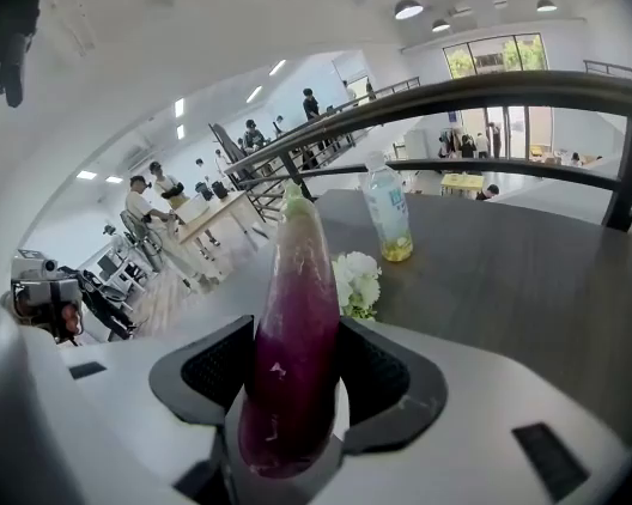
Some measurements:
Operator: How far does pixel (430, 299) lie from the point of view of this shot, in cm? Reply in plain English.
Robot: Depth: 27.7 cm.
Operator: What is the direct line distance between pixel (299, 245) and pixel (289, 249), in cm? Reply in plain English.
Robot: Approximately 0.6 cm.
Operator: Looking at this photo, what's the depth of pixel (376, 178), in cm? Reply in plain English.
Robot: Approximately 25.9 cm.
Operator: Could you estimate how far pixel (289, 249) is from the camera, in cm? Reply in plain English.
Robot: Estimated at 9.6 cm.
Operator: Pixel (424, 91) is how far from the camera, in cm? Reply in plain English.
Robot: Roughly 32.3 cm.
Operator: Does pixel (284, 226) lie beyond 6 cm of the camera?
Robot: yep
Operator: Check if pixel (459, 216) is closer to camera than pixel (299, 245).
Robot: nope
